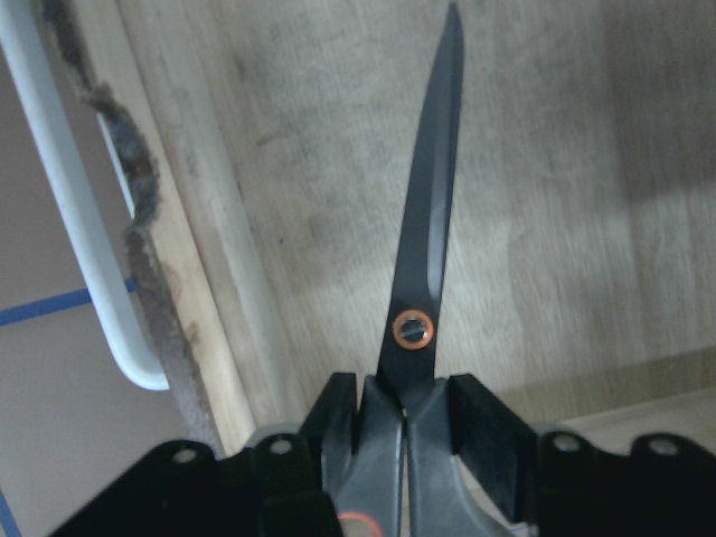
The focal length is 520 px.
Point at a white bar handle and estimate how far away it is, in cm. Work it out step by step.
Position in the image: (138, 363)
Edge pixels: (57, 204), (90, 192)
Size in the image = √((90 − 57)² + (204 − 192)²) = 35 px
Actual size ≈ 1.3 cm
Depth = focal length × actual size ÷ size in the image = 520 × 1.3 ÷ 35 = 19.3 cm
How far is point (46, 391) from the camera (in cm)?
34.0
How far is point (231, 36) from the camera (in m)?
0.212
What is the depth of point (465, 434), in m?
0.132
